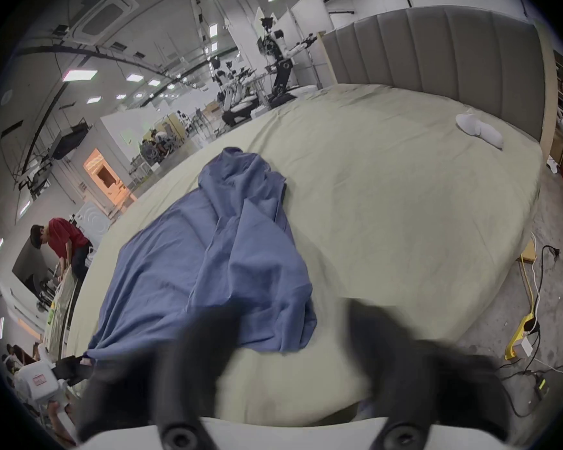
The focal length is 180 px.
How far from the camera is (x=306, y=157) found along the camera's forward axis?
14.45 inches

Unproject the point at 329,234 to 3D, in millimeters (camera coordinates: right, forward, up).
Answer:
(58, 219, -11)

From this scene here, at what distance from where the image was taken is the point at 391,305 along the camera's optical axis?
13.6 cm

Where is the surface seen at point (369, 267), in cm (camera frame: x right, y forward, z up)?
(9.0, 17.0, -4.4)

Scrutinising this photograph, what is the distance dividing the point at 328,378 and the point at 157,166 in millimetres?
6755

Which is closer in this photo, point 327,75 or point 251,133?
point 251,133

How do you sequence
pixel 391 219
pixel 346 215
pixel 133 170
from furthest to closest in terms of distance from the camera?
1. pixel 133 170
2. pixel 346 215
3. pixel 391 219

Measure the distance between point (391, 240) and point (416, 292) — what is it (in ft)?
0.21

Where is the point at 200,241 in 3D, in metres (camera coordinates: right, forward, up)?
(-0.148, 0.312, -0.030)

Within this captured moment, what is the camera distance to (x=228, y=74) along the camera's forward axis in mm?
2982

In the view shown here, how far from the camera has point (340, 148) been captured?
0.34 meters

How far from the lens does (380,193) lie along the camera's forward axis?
226 millimetres

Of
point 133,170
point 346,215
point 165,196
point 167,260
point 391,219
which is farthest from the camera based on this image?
point 133,170

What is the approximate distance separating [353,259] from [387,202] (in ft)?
0.31

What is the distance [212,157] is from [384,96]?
69.7 centimetres

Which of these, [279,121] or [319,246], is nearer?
[319,246]

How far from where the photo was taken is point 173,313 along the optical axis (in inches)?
8.40

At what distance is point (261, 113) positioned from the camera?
2.99 metres

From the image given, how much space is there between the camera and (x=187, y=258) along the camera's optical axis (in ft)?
0.96

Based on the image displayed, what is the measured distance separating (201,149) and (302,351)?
1.07 m

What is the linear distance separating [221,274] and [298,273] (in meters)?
0.11

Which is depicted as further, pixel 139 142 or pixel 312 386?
pixel 139 142

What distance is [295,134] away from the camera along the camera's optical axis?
48.2cm
